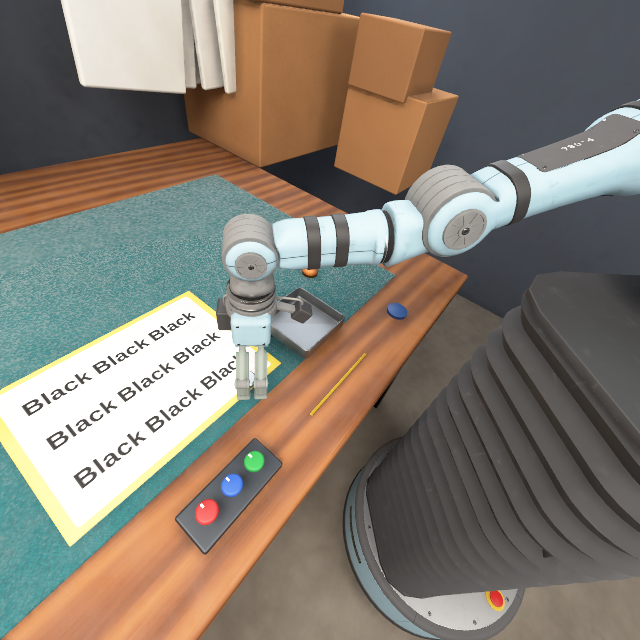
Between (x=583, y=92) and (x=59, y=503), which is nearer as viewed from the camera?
(x=59, y=503)

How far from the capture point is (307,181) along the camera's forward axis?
2336mm

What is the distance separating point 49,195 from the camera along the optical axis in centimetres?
84.2

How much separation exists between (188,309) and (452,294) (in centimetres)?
64.4

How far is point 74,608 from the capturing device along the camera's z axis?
334 mm

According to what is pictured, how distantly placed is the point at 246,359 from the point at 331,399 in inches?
7.38

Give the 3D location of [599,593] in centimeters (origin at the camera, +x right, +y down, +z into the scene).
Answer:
(93.7, 91.7, 104.5)

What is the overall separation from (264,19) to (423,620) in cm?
162.2

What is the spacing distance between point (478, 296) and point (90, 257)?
6.531ft

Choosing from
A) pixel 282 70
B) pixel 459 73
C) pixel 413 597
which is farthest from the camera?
pixel 459 73

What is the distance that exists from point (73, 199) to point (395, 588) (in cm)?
131.6

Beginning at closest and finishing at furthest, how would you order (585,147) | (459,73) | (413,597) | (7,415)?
(585,147) → (7,415) → (413,597) → (459,73)

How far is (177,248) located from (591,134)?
0.776m

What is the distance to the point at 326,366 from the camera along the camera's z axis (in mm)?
599

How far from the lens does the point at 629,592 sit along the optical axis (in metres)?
1.060

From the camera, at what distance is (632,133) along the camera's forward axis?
32.5 cm

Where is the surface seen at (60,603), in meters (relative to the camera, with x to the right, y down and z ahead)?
(-0.279, 0.305, 0.335)

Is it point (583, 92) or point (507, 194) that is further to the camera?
point (583, 92)

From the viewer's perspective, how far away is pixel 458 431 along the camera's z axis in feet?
1.672

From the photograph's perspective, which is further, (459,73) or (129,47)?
(459,73)

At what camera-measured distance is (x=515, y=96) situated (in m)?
1.396

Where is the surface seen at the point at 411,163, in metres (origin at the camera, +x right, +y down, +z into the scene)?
(0.334, -0.571, 1.136)

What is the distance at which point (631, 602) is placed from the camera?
1041mm
